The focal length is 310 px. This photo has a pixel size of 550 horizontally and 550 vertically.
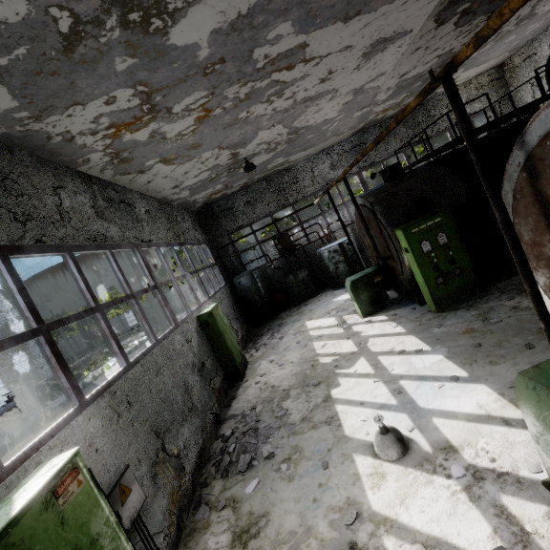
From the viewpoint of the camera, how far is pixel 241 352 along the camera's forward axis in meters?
11.1

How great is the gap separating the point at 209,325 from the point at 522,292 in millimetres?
8418

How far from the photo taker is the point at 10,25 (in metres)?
3.23

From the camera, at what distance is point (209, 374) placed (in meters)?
8.78

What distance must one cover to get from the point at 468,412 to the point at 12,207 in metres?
7.50

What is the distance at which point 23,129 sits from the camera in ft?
15.8

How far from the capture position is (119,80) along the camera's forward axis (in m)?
4.74

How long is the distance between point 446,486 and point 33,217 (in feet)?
22.9

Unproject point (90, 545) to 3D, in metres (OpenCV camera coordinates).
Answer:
(-1.78, 2.61, 3.03)

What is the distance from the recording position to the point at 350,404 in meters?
6.17

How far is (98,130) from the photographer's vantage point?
18.8 ft

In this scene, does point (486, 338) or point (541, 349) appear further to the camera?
point (486, 338)

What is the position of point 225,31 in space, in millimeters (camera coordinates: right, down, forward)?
(-779, -3869, 4728)

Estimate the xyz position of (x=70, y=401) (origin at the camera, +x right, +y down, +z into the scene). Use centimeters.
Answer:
(-280, 172, 423)

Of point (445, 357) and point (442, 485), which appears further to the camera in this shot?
point (445, 357)

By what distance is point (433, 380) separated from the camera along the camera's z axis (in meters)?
5.72

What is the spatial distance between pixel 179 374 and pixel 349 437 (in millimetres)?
3954

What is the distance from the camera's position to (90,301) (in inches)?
213

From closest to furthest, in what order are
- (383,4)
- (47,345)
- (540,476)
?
(540,476), (47,345), (383,4)

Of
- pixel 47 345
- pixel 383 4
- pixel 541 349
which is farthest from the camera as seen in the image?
pixel 383 4

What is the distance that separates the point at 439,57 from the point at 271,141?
21.5 ft

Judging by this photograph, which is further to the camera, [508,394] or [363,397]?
[363,397]

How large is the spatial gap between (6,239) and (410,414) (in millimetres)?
6657
